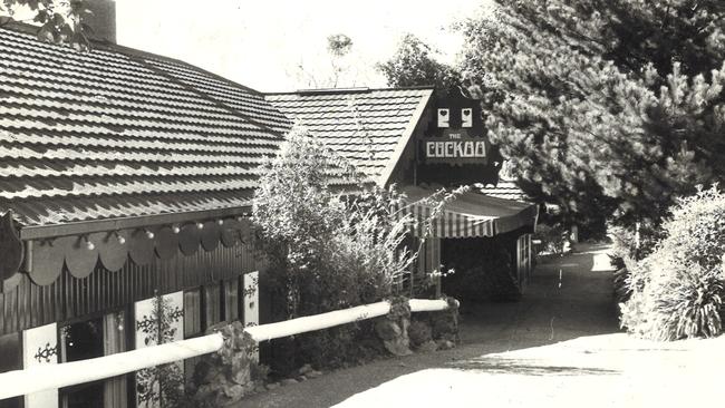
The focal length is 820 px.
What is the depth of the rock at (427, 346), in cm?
1203.1
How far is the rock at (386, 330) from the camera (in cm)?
1104.7
